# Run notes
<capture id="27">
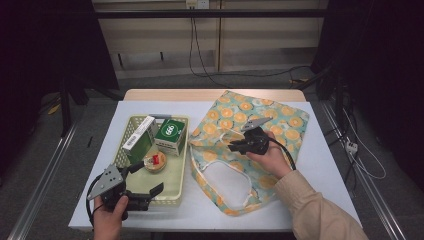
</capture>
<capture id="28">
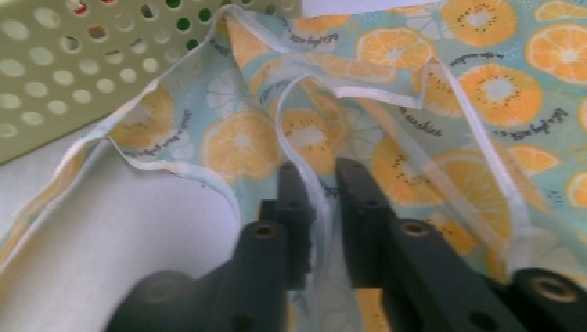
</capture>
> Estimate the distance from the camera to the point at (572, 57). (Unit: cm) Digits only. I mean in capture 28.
18.1
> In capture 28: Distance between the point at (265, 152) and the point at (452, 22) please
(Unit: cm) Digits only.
15.7
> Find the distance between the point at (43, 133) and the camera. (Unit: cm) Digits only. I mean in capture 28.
18.6
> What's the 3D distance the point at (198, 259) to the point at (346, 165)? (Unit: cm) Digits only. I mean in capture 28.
8.9
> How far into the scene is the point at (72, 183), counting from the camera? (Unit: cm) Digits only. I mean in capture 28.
17.6
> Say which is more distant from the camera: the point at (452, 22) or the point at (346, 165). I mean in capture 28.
point at (452, 22)
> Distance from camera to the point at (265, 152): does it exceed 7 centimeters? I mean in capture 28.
Yes.
